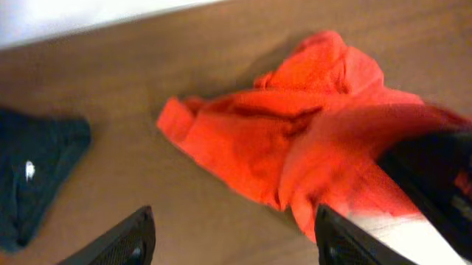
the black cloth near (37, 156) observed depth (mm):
302
